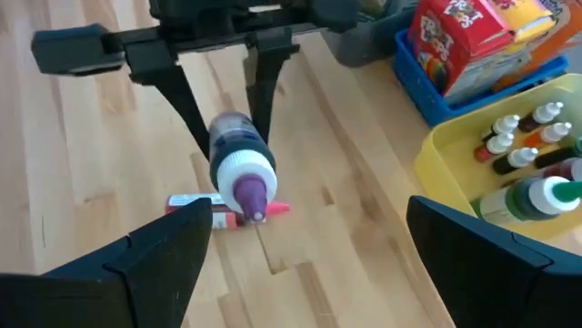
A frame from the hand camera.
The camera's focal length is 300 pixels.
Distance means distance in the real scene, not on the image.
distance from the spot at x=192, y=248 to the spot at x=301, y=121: 0.278 m.
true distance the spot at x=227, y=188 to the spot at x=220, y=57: 0.292 m.
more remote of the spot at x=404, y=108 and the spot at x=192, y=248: The spot at x=404, y=108.
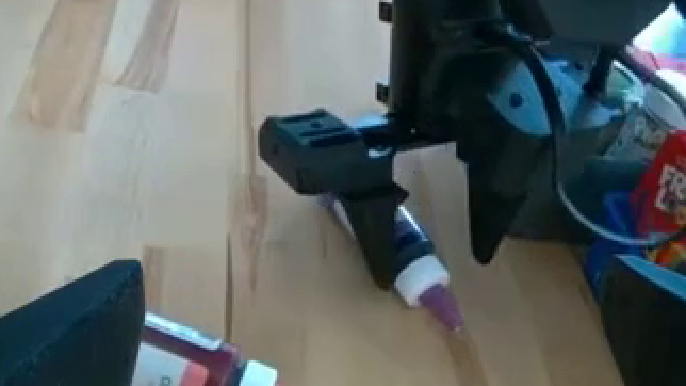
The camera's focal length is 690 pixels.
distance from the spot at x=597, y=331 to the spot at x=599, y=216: 0.071 m.
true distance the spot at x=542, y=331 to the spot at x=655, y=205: 0.094 m.
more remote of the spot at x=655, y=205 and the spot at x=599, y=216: The spot at x=599, y=216.
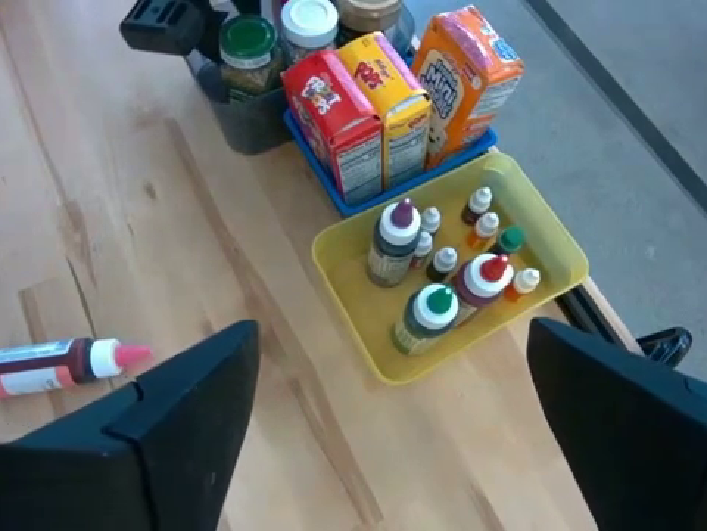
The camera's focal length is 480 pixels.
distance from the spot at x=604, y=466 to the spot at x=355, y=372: 0.316 m.
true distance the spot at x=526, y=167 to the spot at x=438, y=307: 1.326 m.
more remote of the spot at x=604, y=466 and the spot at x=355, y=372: The spot at x=355, y=372.
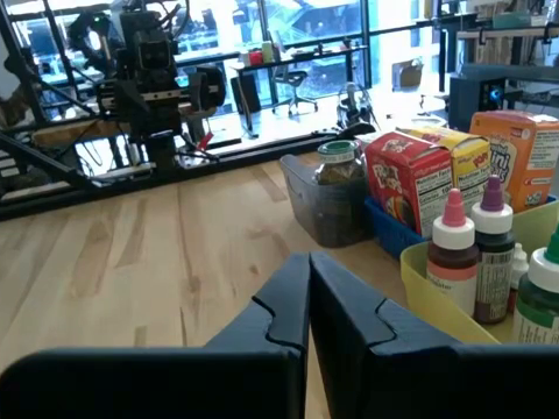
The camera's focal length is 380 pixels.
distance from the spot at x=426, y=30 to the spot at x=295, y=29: 1.230 m.
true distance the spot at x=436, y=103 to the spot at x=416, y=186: 3.692 m.
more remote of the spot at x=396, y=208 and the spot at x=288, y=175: The spot at x=288, y=175.
